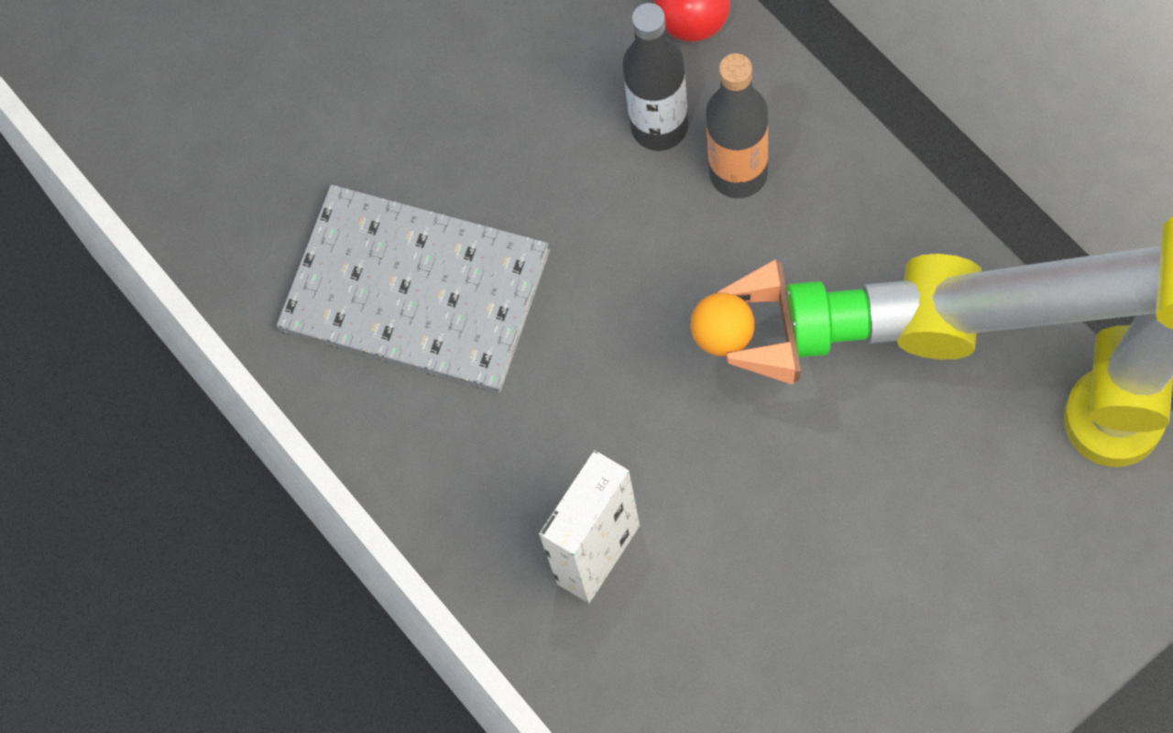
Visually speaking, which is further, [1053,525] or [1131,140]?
[1131,140]

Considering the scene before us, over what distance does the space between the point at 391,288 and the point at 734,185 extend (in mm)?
361

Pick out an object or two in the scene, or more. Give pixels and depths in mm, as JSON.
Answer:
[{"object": "bottle", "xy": [737, 131], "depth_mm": 2149}, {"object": "box", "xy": [591, 527], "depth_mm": 1991}]

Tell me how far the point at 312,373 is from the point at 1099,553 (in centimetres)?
79.4

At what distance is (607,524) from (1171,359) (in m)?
0.520

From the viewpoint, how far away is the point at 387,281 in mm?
2267

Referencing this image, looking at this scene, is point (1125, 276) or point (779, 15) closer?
point (1125, 276)

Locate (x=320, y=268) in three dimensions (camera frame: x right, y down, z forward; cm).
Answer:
(-27.0, -10.0, 227.8)

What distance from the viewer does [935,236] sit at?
7.407 ft

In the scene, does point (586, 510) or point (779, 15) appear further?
point (779, 15)

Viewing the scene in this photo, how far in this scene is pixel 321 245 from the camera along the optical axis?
2286mm

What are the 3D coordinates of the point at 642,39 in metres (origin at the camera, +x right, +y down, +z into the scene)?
(0.053, -0.309, 2.121)

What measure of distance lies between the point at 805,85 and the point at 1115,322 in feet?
2.903

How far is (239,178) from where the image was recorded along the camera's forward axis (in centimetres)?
233.8

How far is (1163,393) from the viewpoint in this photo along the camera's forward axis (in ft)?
6.655

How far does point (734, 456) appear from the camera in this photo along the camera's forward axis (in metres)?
2.196

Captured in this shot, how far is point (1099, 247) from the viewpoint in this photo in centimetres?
301.6

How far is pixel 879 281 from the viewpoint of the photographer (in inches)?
88.42
